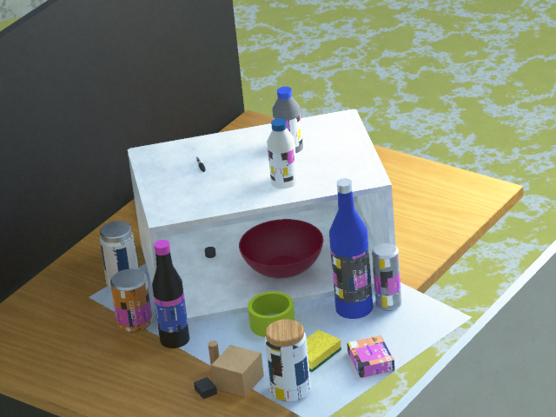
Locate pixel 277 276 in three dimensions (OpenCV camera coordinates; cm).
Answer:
(-0.1, 14.0, 436.1)

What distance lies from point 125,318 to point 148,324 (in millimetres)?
52

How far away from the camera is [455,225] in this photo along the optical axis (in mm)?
4533

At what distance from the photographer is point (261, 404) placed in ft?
13.35

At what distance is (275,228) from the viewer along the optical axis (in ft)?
14.69

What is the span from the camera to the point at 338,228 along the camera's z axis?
4.18 m

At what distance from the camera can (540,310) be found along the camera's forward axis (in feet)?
13.76

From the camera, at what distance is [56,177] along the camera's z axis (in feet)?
14.81

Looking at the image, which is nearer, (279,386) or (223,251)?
(279,386)

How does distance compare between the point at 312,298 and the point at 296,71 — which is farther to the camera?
the point at 296,71

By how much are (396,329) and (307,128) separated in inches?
19.50

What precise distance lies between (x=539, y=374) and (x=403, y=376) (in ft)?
4.40

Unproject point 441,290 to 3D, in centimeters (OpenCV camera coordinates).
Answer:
(45.4, 22.8, 590.5)

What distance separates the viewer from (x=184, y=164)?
4371 mm

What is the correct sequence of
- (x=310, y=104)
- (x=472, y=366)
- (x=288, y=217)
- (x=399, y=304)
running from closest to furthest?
(x=472, y=366) < (x=399, y=304) < (x=288, y=217) < (x=310, y=104)

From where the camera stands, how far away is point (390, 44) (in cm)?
712.8

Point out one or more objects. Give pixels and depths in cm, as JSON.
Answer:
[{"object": "sponge", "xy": [321, 348], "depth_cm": 415.8}]

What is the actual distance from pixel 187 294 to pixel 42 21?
2.078 feet
